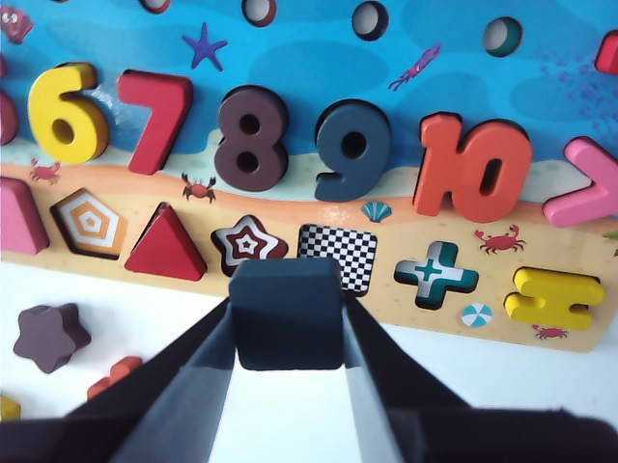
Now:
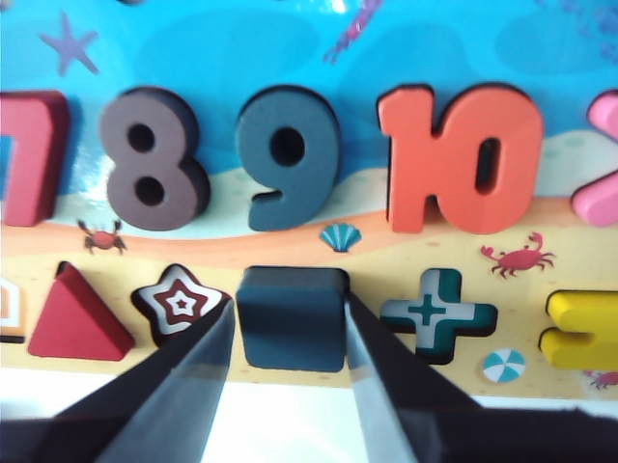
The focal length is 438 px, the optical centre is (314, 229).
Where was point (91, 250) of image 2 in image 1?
[187, 197]
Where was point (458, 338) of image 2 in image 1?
[447, 292]
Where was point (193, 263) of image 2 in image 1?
[263, 216]
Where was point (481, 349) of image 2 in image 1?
[462, 302]
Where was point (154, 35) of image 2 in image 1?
[269, 50]
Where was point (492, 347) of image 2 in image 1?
[471, 301]
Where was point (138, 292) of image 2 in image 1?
[215, 232]
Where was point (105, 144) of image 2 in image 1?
[222, 124]
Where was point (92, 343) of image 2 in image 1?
[176, 266]
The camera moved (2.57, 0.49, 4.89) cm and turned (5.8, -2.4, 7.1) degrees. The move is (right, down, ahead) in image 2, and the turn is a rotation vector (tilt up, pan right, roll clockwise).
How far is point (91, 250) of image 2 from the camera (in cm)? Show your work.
Same point in image 1: (187, 197)
Lens distortion: small
Without the rotation = (187, 197) rotated by (-5.8, 2.4, -7.1) degrees = (206, 256)
Shift in x = 206 - 91 = 115 px
Pixels from centre = 206 - 314 = -108 px
Depth = (focal length * move right - pixels from centre * move ahead) / shift = (438 * 2.57 - (-108) * 4.89) / 115 = (1125.66 - (-528.12)) / 115 = 1653.78 / 115 = 14.4 cm
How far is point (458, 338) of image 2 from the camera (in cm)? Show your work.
Same point in image 1: (447, 292)
Lens distortion: small
Without the rotation = (447, 292) rotated by (-5.8, 2.4, -7.1) degrees = (480, 320)
Shift in x = 480 - 458 = 22 px
Pixels from centre = 480 - 314 = 166 px
Depth = (focal length * move right - pixels from centre * move ahead) / shift = (438 * 2.57 - 166 * 4.89) / 22 = (1125.66 - 811.74) / 22 = 313.92 / 22 = 14.3 cm
